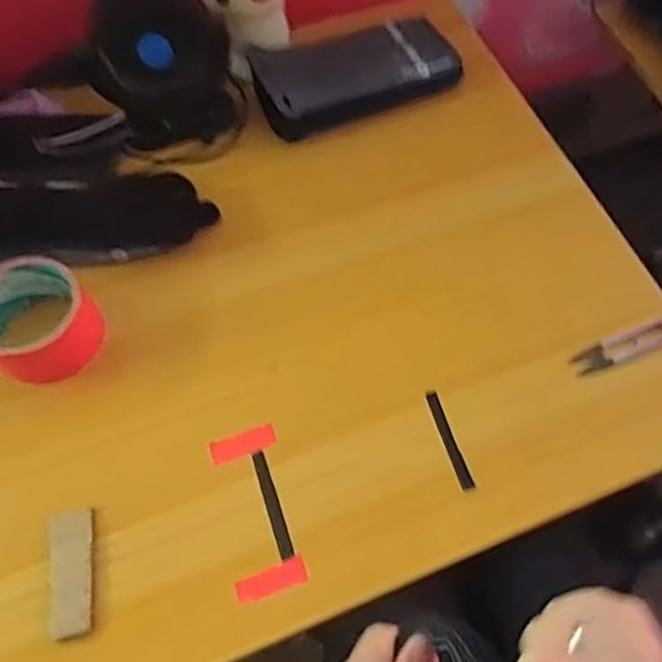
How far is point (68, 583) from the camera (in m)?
0.45
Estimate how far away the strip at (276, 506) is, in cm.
48.4
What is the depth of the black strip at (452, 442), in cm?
51.6
